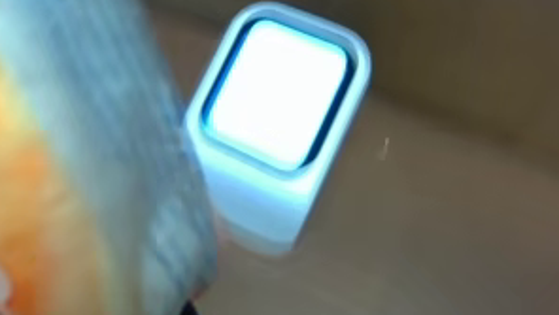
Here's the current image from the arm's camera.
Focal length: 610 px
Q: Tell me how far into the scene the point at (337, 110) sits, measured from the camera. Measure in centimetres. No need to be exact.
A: approx. 35 centimeters
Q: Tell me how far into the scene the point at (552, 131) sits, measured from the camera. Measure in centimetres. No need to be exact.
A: approx. 43 centimeters
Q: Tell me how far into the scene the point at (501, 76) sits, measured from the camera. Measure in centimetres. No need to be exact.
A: approx. 41 centimeters
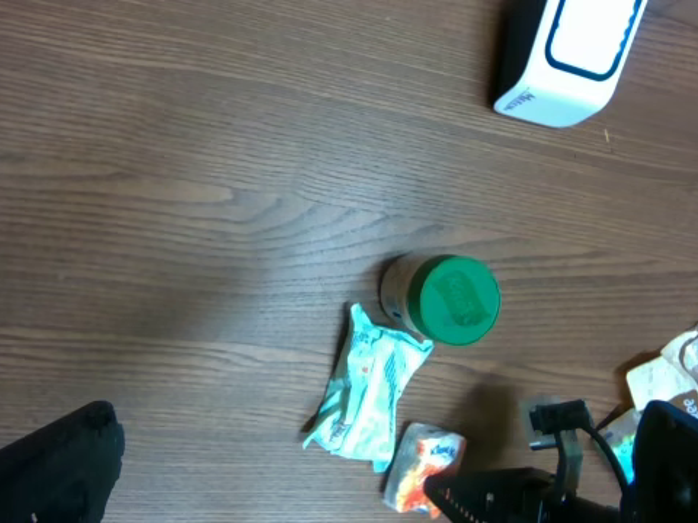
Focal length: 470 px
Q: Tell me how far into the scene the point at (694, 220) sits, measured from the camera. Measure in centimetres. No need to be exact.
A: approx. 51 centimeters
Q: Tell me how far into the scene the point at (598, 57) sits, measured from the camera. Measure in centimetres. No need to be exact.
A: approx. 38 centimeters
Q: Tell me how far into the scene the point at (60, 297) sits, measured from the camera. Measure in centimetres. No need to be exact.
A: approx. 34 centimeters
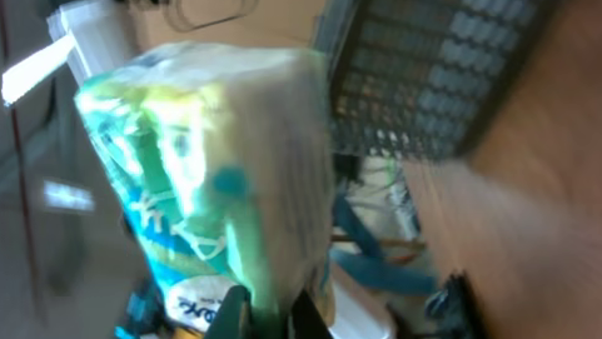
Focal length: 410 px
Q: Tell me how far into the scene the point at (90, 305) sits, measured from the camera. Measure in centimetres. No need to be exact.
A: approx. 402 centimeters
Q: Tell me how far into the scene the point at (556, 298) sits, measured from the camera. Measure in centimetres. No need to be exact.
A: approx. 44 centimeters
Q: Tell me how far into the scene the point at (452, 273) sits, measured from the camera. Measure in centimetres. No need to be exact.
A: approx. 63 centimeters
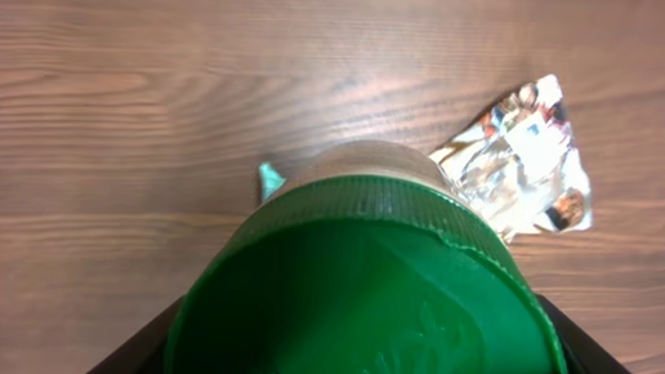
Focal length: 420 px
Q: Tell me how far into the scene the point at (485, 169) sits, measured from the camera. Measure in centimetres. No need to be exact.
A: approx. 38 centimeters
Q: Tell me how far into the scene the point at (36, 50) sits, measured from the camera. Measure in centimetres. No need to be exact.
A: approx. 35 centimeters
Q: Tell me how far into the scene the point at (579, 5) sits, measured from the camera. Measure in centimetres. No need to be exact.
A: approx. 41 centimeters
